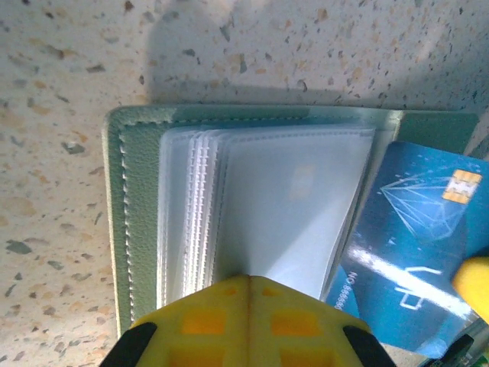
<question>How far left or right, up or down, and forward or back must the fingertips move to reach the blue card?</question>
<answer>Right 6.1 centimetres, up 0.4 centimetres and forward 2.3 centimetres.</answer>
